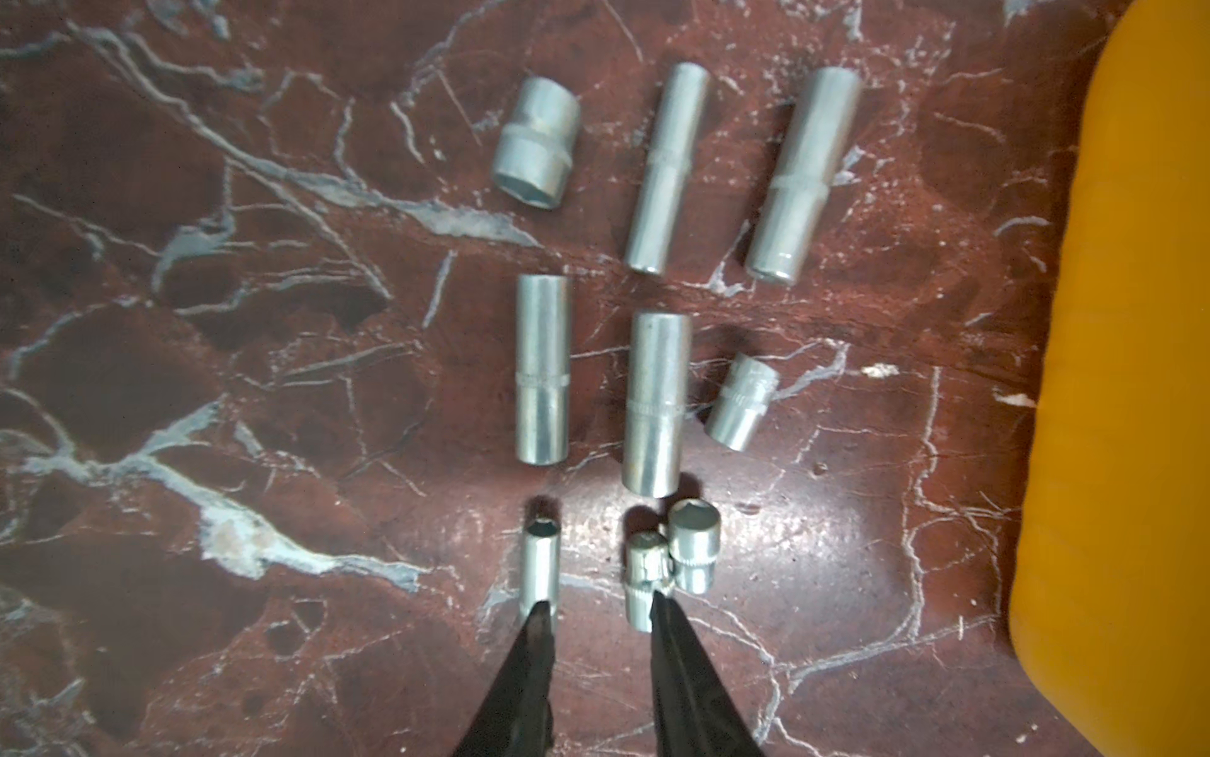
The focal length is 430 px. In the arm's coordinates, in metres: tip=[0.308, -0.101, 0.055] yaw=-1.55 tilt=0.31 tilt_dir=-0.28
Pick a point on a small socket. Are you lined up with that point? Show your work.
Small socket: pixel (540, 569)
Where the gripper would land: (592, 522)
Offset right in the picture ≈ -0.016 m
Offset up in the picture ≈ -0.010 m
Picture right, in the arm's axes = (cos(yaw), sin(yaw)) = (cos(-1.55), sin(-1.55)) = (0.021, -1.000)
Picture up, in the arm's axes = (-sin(yaw), cos(yaw)) = (1.000, 0.021)
Move = offset right × picture right + offset up × picture up = -0.016 × (0.021, -1.000) + (-0.010) × (1.000, 0.021) = (-0.010, 0.016) m
Goal = tip + move = (0.308, -0.101) + (-0.010, 0.016) = (0.298, -0.085) m
Length of the move = √((-0.010)² + 0.016²) = 0.019 m
Lined up (within 0.02 m)? 0.019 < 0.02, so yes
